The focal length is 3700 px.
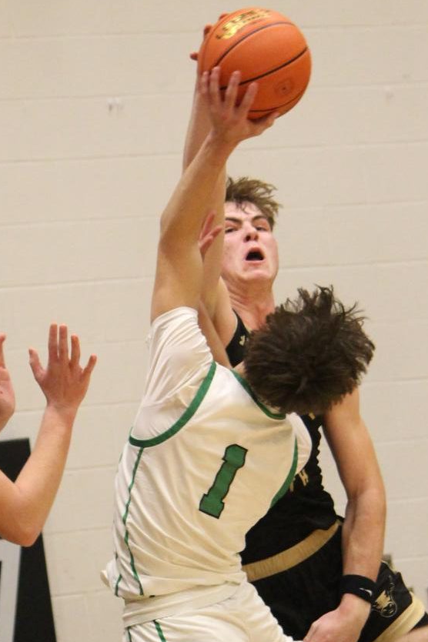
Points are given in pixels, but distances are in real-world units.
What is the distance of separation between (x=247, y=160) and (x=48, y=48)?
3.04ft

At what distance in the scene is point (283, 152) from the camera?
1460cm

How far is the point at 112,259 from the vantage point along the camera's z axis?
14033 mm

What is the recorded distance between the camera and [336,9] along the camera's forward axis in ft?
48.9

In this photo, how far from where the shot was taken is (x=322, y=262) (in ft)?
47.7

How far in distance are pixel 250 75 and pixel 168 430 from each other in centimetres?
93

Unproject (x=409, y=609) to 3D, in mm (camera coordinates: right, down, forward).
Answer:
(510, 751, 9645)

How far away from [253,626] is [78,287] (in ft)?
18.5

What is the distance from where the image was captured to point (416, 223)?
48.7ft

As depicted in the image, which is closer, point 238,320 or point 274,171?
point 238,320

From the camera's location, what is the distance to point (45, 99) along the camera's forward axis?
46.1ft

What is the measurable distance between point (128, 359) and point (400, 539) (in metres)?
1.38

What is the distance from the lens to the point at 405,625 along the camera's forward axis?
9.55 metres

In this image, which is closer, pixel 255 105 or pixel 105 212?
pixel 255 105

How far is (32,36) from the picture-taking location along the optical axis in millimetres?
14083

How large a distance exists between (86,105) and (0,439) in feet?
4.66

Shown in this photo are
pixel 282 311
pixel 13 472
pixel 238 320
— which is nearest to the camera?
pixel 282 311

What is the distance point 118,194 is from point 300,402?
607 centimetres

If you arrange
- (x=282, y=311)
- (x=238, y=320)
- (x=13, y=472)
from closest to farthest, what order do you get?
1. (x=282, y=311)
2. (x=238, y=320)
3. (x=13, y=472)

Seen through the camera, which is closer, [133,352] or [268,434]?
[268,434]

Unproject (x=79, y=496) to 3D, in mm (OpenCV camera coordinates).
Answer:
(-499, 654, 13751)

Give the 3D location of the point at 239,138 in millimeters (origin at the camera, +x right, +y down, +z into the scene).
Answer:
(57, -419, 8510)

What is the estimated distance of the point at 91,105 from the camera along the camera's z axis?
1414 cm
